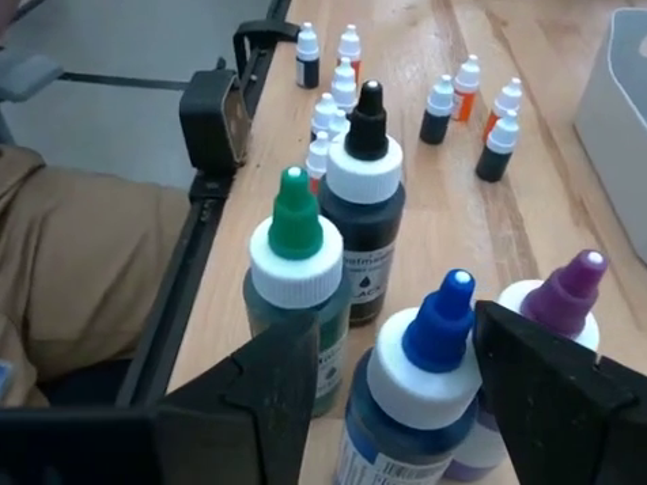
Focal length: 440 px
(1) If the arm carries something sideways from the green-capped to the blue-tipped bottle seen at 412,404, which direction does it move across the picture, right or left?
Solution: right
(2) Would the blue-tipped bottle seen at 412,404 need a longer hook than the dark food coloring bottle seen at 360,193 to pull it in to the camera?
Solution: no
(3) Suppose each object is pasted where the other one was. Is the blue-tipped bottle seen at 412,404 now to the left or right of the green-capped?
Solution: left
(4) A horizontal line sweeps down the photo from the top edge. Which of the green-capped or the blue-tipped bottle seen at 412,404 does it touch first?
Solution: the green-capped
